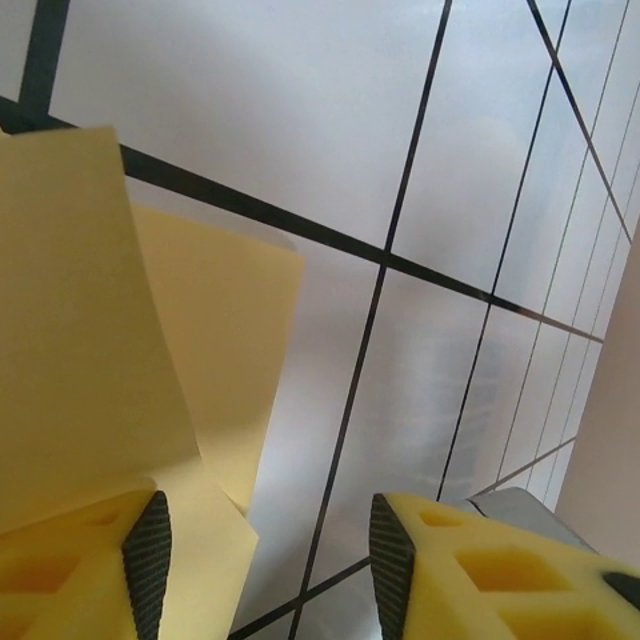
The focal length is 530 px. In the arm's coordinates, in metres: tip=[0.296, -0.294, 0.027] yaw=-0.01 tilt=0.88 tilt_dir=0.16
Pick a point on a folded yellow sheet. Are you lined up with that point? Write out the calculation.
Folded yellow sheet: at (64, 334)
Where the gripper would land if lowered straight down: (208, 481)
Error right in the picture ≈ -0.025 m
Error up in the picture ≈ 0.038 m
Picture right, in the arm's axes = (cos(yaw), sin(yaw)) = (cos(-0.01), sin(-0.01)) = (1.000, -0.010)
Picture up, in the arm's axes = (-sin(yaw), cos(yaw)) = (0.010, 1.000)
Move = error right × picture right + error up × picture up = -0.025 × (1.000, -0.010) + 0.038 × (0.010, 1.000) = (-0.025, 0.038) m
Target = tip + move = (0.296, -0.294) + (-0.025, 0.038) = (0.271, -0.256) m
Length of the move = √((-0.025)² + 0.038²) = 0.045 m
Lined up (within 0.02 m)? 0.045 ≥ 0.02, so no
